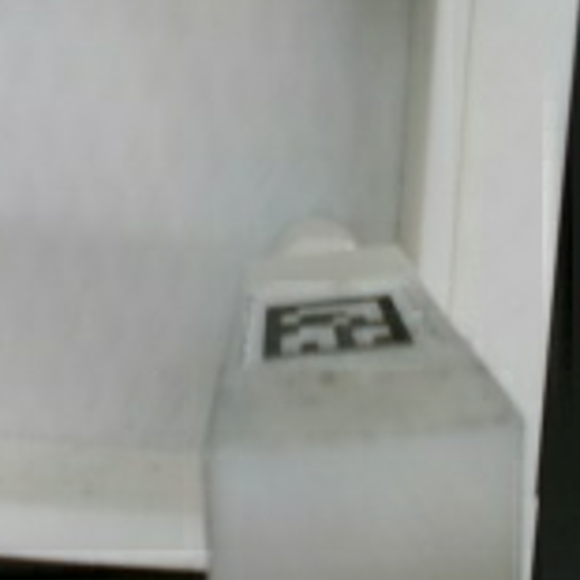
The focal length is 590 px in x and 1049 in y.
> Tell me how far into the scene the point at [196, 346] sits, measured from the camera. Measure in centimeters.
about 14.7 centimeters
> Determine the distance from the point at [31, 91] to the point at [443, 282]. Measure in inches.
about 3.8 inches
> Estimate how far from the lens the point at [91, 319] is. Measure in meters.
about 0.146 meters
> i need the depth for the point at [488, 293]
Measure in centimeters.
about 11.9 centimeters
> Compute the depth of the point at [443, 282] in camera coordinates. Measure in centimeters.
about 11.9 centimeters
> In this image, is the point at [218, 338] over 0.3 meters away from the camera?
no
